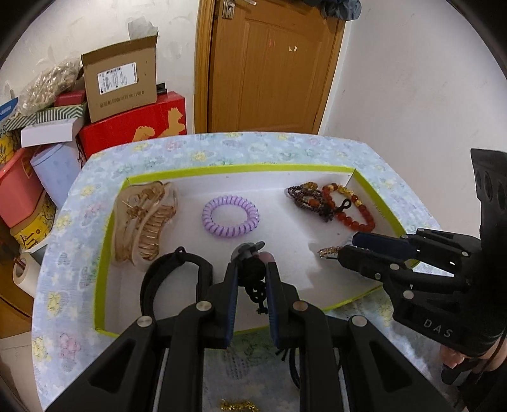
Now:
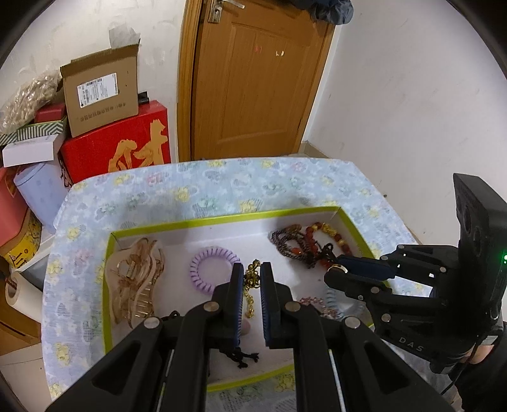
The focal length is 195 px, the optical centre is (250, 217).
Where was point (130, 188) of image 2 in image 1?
[149, 153]
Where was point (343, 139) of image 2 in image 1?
[358, 134]
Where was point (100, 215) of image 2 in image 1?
[117, 175]
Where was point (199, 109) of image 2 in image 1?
[215, 101]
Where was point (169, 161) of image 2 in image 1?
hidden
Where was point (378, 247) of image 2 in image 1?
[395, 214]
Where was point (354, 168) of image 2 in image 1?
[368, 148]
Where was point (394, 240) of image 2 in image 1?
[412, 212]
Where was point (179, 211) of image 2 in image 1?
hidden
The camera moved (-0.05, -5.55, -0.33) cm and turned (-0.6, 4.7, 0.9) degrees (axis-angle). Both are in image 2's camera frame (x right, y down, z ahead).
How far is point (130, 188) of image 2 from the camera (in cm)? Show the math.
Match in image 1: (149, 153)
Lens distortion: too large to triangulate
Depth by eye ≈ 24.9 cm
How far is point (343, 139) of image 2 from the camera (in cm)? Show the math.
Match in image 1: (358, 134)
Lens distortion: too large to triangulate
Depth by eye ≈ 117.0 cm
